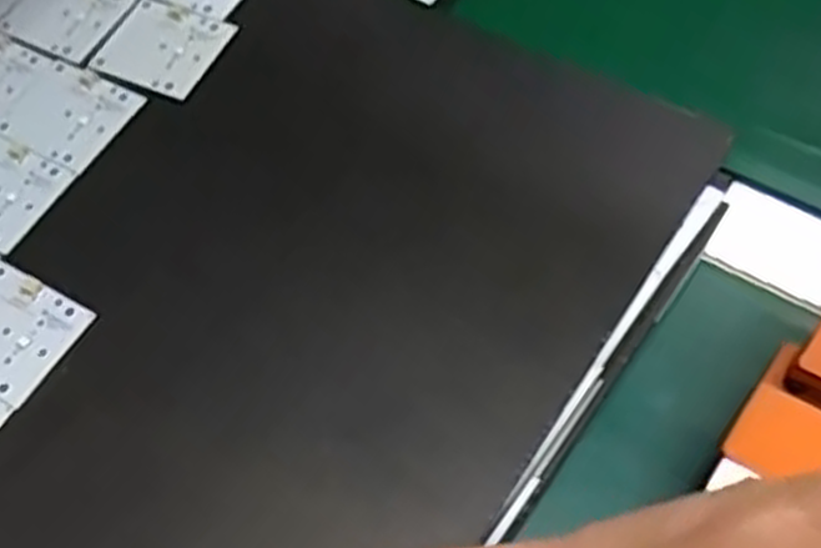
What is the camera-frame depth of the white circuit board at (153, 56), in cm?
39.2
